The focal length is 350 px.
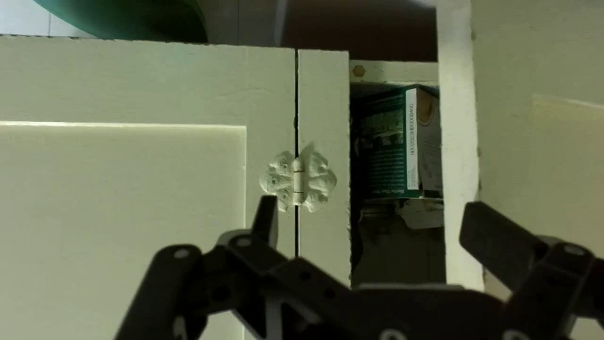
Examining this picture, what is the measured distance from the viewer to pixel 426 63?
0.333 metres

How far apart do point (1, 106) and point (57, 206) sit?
3.61 inches

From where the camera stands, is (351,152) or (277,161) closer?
(277,161)

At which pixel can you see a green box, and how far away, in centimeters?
(387, 142), 34.4 centimeters

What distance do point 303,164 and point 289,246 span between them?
0.071 meters

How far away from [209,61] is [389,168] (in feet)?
0.634

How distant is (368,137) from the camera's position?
360 mm

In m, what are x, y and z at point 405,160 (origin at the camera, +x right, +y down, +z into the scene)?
(0.096, -0.010, 0.331)

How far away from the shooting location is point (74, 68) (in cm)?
28.4

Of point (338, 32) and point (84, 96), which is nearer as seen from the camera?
point (84, 96)

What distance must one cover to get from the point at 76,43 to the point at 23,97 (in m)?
0.060

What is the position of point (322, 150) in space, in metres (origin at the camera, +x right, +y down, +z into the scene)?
(0.016, -0.018, 0.298)

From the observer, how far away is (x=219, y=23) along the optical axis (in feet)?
2.042

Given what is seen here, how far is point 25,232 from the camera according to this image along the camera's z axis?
0.909 ft

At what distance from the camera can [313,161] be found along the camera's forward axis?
0.971ft

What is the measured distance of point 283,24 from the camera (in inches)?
16.25

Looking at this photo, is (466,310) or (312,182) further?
(312,182)

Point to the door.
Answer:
(538, 156)

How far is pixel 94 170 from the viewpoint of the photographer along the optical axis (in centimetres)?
28.5
